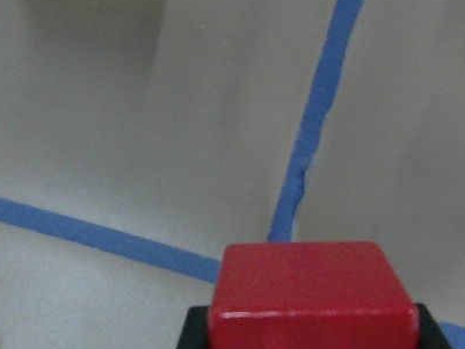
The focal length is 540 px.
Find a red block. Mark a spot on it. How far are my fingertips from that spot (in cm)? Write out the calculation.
Where the fingertips would meet: pixel (305, 334), depth: about 16.0 cm
Red block: pixel (312, 314), depth: about 12.7 cm
Ahead = object depth - fingertip depth = 12.7 - 16.0 = -3.3 cm
Right of the fingertips: about -0.1 cm
Down from the fingertips: about -1.7 cm
Distance = sqrt(ahead^2 + right^2 + down^2) = sqrt((-3.3)^2 + (-0.1)^2 + (-1.7)^2) = 3.7 cm
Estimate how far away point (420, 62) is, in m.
0.204
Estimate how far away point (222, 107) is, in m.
0.211
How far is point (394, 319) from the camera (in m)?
0.127
